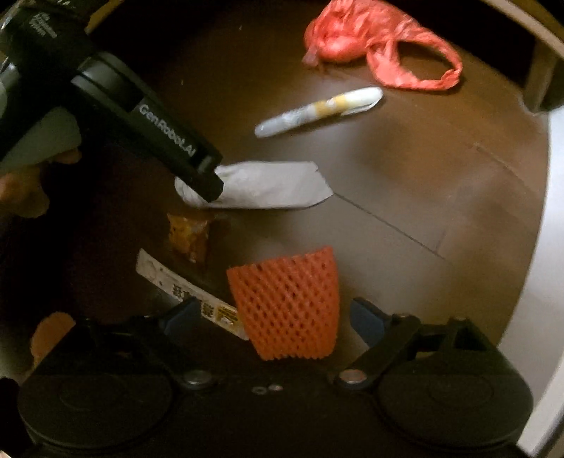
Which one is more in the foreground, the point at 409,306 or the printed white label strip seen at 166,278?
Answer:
point at 409,306
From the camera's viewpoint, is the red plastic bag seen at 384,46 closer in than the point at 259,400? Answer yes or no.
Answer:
No
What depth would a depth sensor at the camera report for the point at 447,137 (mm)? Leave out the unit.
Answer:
227
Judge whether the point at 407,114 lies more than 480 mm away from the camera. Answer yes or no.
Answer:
No
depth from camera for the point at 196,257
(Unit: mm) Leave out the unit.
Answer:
263
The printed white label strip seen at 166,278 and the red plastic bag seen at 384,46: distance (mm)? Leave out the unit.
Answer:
374
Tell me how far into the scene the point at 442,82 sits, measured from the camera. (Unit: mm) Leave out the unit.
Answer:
225
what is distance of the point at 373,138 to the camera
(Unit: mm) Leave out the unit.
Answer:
247
